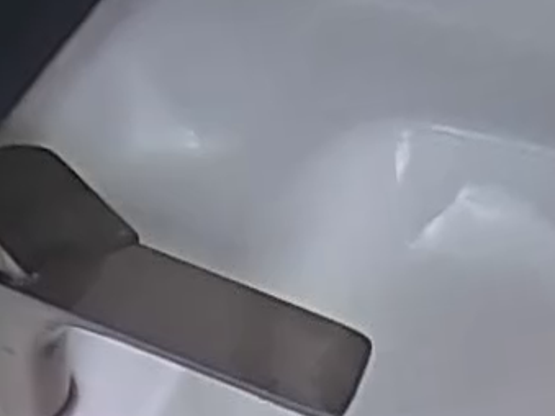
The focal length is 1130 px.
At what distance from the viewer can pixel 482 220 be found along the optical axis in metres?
0.590

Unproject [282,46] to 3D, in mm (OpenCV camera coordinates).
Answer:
(2, -93, 673)

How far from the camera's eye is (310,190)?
0.684 metres

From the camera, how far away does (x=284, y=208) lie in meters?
0.681

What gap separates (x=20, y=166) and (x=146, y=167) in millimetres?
212

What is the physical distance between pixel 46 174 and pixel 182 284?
68 millimetres

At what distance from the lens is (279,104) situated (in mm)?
669

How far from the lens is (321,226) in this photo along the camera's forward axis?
680mm

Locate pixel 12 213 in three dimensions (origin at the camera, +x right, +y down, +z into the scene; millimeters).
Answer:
(-94, 2, 394)

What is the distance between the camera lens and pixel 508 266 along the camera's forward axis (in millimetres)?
597

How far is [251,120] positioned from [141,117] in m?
0.068

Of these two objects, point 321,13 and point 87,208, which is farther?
point 321,13

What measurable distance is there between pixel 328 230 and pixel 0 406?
9.71 inches

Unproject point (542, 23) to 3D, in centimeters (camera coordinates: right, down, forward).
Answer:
(15.8, -11.0, 72.5)

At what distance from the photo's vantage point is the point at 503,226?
1.933 ft

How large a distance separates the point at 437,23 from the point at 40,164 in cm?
36.3

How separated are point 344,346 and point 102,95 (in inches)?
9.49

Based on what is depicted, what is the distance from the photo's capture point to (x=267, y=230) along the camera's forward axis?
0.680 m

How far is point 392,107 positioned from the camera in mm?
698
